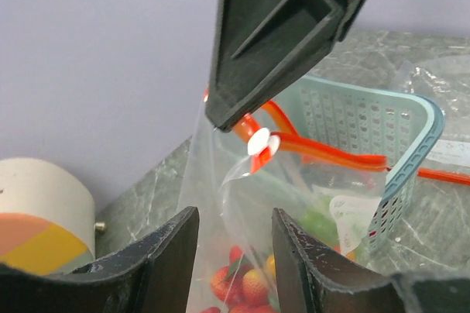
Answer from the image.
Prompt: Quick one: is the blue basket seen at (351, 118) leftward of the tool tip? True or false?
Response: False

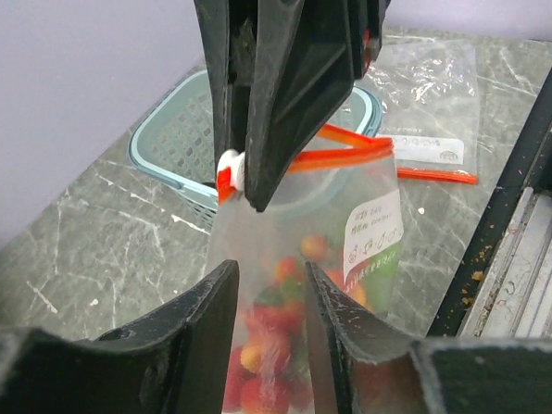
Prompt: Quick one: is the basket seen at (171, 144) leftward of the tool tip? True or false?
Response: True

